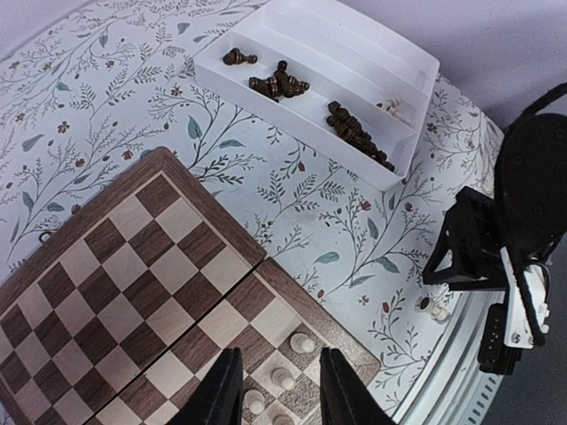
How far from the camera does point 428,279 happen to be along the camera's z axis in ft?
0.869

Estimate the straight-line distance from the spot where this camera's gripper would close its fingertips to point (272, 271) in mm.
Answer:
151

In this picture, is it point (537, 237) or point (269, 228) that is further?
point (269, 228)

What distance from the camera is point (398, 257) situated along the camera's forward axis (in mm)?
299

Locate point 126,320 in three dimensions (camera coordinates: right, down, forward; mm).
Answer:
(-123, 89, 207)

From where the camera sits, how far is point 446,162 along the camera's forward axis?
0.363m

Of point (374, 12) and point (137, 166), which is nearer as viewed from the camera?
point (137, 166)

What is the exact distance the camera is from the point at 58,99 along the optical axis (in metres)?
0.289

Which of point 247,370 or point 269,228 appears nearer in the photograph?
point 247,370

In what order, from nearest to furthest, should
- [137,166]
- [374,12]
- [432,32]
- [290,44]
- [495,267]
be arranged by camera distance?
[495,267]
[137,166]
[290,44]
[432,32]
[374,12]

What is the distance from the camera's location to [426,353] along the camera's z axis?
26.6cm

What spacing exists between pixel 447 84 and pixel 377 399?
481 mm

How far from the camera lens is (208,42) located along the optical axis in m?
0.360

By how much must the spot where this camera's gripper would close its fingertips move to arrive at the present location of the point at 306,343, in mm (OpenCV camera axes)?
(20, 52, 123)

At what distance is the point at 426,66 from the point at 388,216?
0.915ft

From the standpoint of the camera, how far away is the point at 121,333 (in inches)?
7.96

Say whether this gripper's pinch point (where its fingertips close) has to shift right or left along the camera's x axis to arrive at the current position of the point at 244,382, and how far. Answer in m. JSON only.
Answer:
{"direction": "left", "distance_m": 0.029}

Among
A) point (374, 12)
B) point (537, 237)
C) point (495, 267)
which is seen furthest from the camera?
point (374, 12)

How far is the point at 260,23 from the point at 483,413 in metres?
0.597

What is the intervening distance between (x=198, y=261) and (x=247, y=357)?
86 mm

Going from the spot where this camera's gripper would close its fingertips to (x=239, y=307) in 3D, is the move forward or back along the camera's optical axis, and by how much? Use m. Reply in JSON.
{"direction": "forward", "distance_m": 0.135}

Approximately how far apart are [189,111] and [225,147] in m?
0.064

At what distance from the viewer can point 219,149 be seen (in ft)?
0.998

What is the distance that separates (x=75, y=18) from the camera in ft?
1.130

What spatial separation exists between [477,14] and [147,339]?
2.087ft

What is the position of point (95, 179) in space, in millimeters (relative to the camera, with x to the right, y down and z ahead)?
(-188, -29, 266)

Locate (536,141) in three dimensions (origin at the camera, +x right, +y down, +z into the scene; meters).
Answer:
(0.123, -0.032, 0.107)
